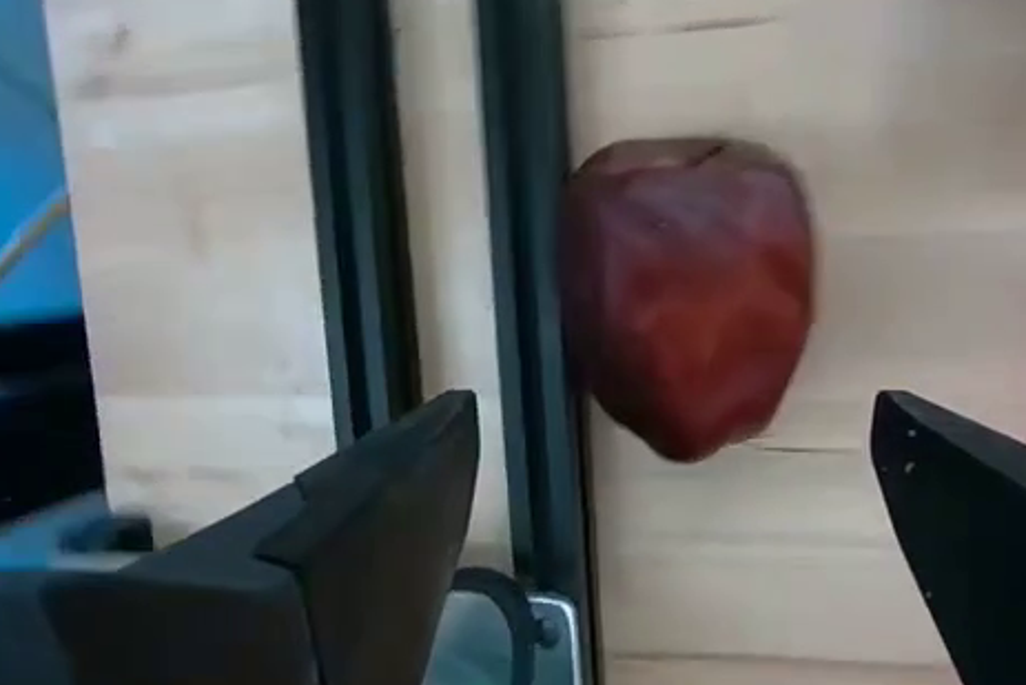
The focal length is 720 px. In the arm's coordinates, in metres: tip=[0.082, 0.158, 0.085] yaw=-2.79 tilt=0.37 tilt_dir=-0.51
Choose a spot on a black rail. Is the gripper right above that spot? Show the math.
Black rail: pixel (530, 256)
Going straight down, the gripper lands at: (727, 365)
Offset right in the picture: about -0.059 m
Offset up in the picture: about 0.026 m
Picture right, in the arm's axes = (cos(yaw), sin(yaw)) = (cos(-2.79), sin(-2.79)) = (-0.939, -0.344)
Picture up, in the arm's axes = (-sin(yaw), cos(yaw)) = (0.344, -0.939)
Move = offset right * picture right + offset up * picture up = -0.059 * (-0.939, -0.344) + 0.026 * (0.344, -0.939) = (0.064, -0.004) m
New position = tip + move = (0.082, 0.158) + (0.064, -0.004) = (0.146, 0.154) m
Distance to move = sqrt(0.064^2 + (-0.004)^2) = 0.064 m
Lined up (within 0.02 m)? 0.064 >= 0.02, so no
